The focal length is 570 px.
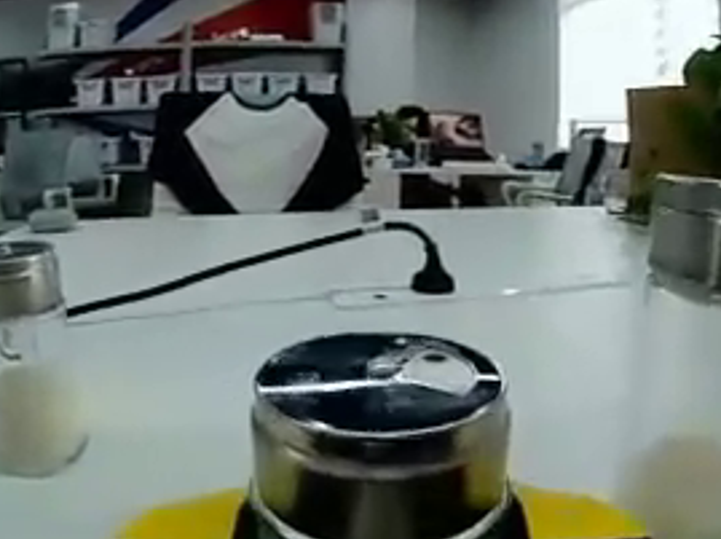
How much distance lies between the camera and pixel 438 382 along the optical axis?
90 millimetres

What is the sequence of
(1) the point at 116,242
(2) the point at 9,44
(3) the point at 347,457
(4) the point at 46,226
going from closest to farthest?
1. (3) the point at 347,457
2. (1) the point at 116,242
3. (4) the point at 46,226
4. (2) the point at 9,44

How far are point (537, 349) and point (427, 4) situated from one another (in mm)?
5494

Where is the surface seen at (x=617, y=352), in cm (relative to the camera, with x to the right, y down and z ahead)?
(16.2, 5.4, 32.9)

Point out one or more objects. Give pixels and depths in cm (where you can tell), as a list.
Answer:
- small bottle (22,360): 18.1 cm
- glass seasoning bottle (376,534)
- black cable (432,277)

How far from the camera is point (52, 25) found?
4148 mm

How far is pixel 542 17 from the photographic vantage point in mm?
4134

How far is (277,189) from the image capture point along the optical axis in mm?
1187

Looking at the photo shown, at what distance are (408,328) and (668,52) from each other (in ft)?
10.854

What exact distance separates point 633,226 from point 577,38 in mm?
3486

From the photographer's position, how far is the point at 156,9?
4.675 m

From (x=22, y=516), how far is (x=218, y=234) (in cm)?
62.9

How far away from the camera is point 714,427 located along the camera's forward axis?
0.326ft

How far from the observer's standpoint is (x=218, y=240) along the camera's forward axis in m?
0.734

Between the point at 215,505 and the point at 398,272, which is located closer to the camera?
the point at 215,505

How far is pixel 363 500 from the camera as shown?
7.9 cm

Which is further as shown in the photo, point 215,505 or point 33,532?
point 33,532

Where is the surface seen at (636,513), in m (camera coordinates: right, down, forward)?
(0.066, 0.060, 0.116)
